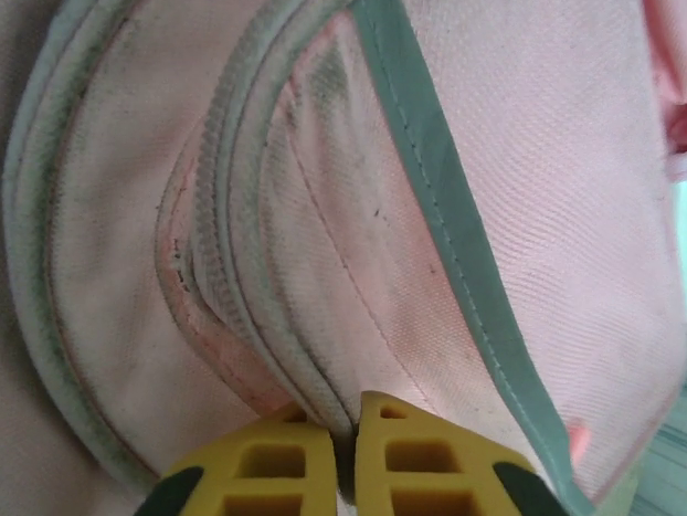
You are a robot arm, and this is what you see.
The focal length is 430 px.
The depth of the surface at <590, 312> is 15.0 cm.
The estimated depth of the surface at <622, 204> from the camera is 14.4 cm.
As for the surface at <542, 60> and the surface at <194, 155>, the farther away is the surface at <542, 60>.
